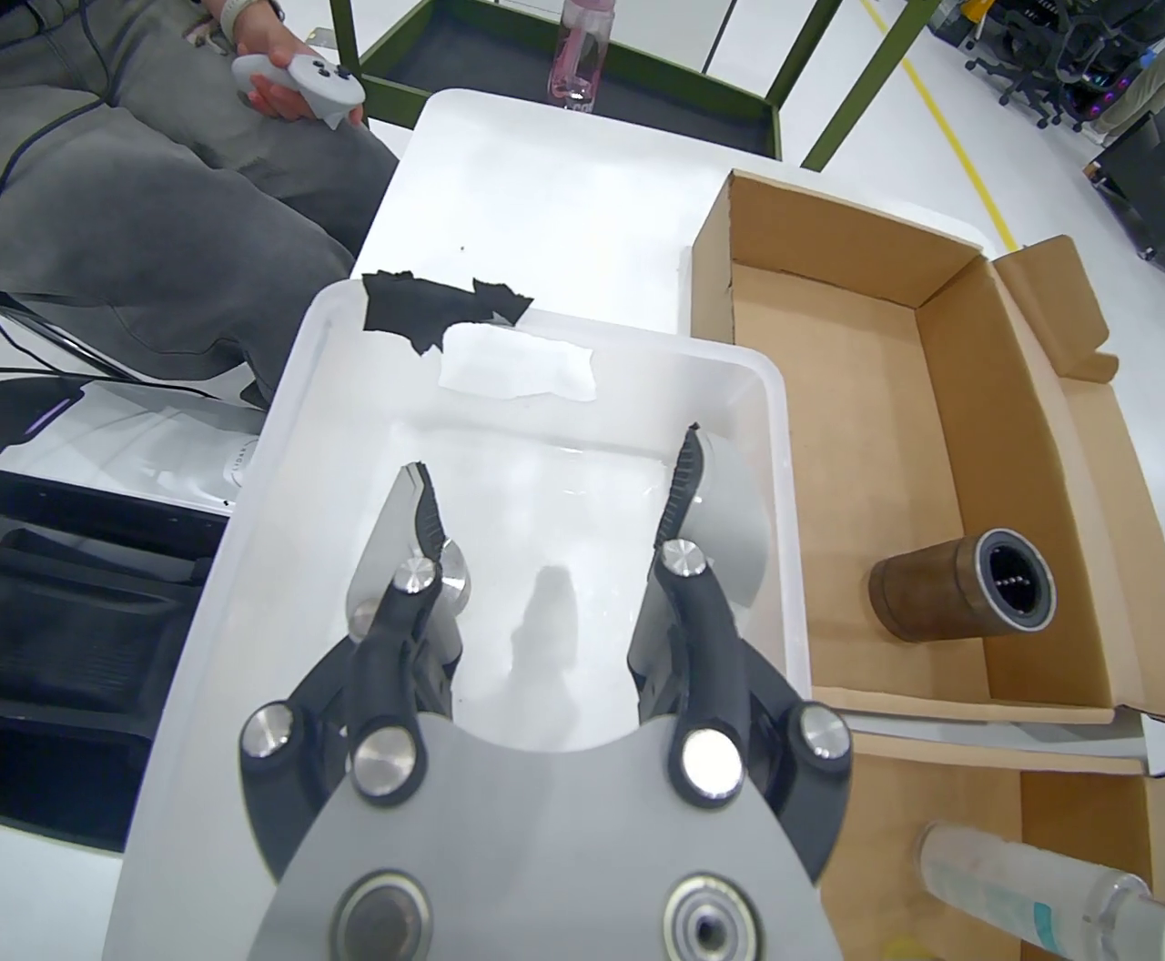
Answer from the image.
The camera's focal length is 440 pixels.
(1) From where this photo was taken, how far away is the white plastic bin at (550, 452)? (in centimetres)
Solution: approx. 26.6 cm
